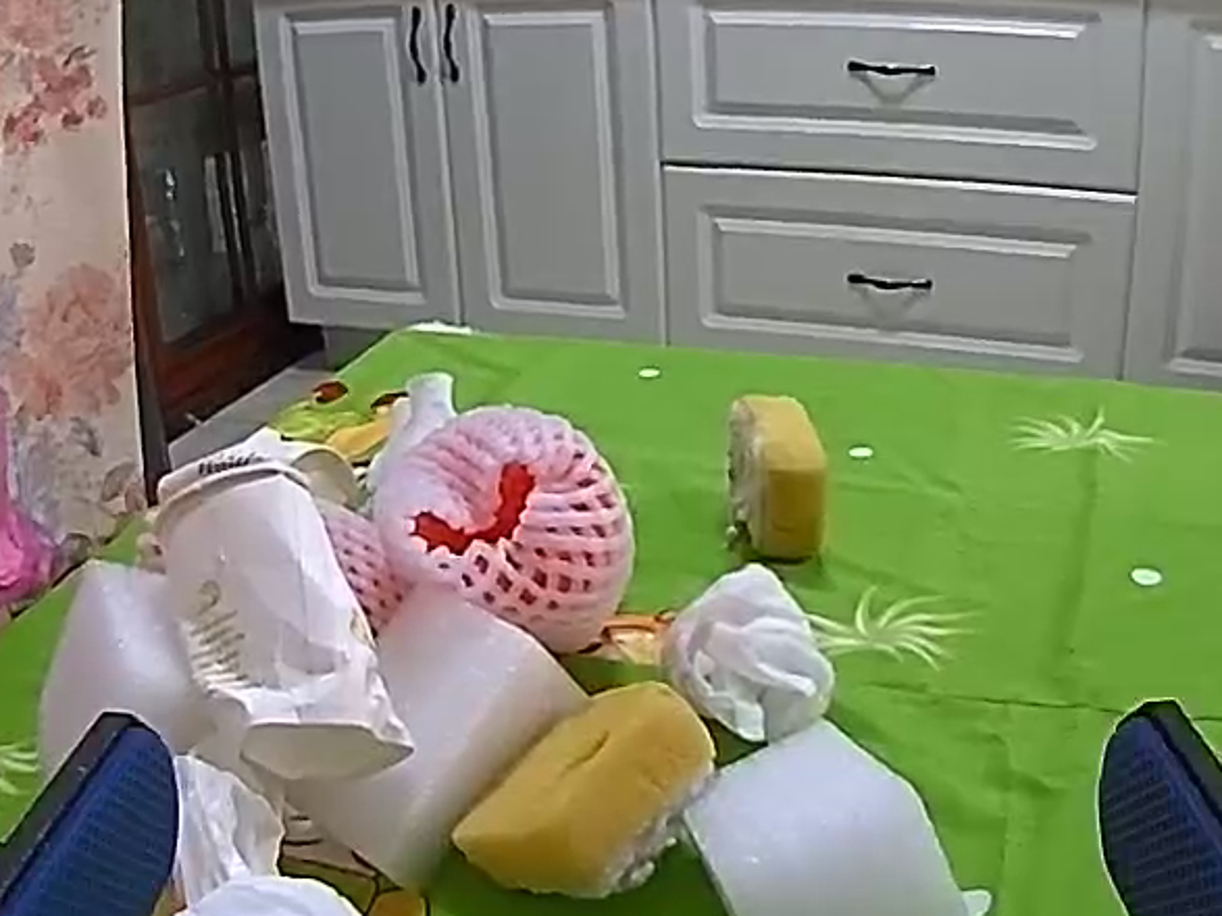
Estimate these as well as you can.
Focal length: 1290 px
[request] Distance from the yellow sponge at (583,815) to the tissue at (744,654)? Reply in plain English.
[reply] I get 9.0 cm.
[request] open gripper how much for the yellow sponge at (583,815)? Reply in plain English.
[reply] Close to 7.0 cm.
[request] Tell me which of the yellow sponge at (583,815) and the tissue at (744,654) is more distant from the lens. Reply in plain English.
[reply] I think the tissue.
